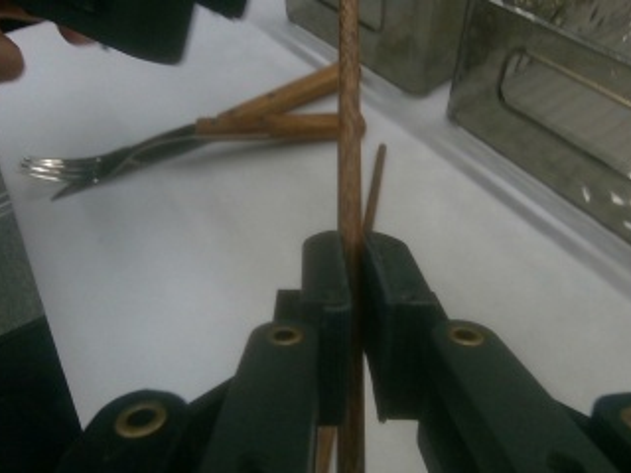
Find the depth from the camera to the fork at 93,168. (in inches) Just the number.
10.1
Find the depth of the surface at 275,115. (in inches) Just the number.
9.9
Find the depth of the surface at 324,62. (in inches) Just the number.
12.2
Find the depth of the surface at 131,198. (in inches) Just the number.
9.5
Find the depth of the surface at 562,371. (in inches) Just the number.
6.7
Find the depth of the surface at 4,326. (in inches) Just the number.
37.4
